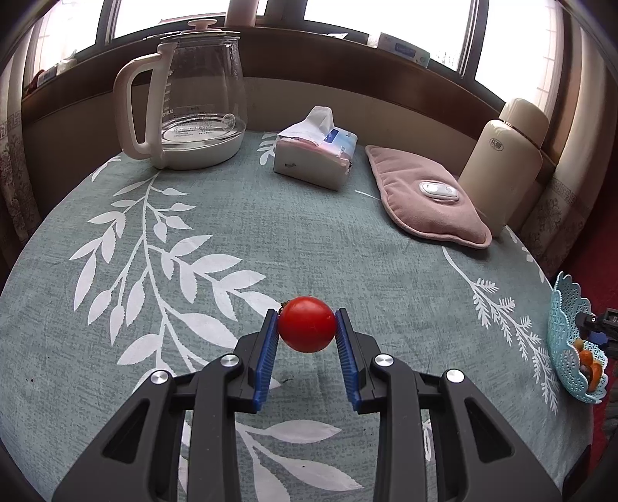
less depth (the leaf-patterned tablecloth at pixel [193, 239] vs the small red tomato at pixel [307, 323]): the small red tomato
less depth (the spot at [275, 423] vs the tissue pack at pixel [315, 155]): the spot at [275, 423]
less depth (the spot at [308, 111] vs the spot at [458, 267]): the spot at [458, 267]
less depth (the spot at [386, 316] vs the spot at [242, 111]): the spot at [386, 316]
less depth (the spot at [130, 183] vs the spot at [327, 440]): the spot at [327, 440]
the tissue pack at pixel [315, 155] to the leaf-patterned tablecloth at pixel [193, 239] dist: 17 cm
